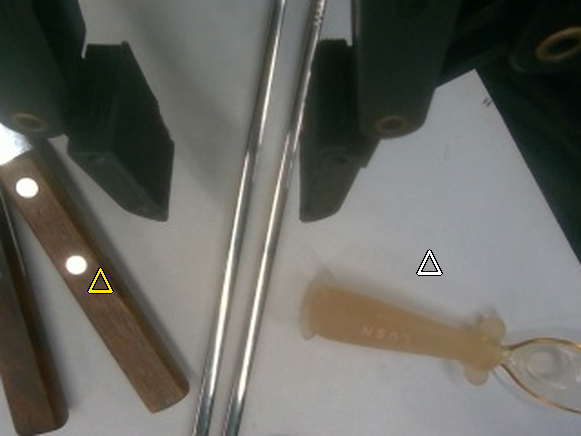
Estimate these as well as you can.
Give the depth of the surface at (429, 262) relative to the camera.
15.2 centimetres
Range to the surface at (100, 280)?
12.4 centimetres
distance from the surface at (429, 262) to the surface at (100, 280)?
11.7 centimetres
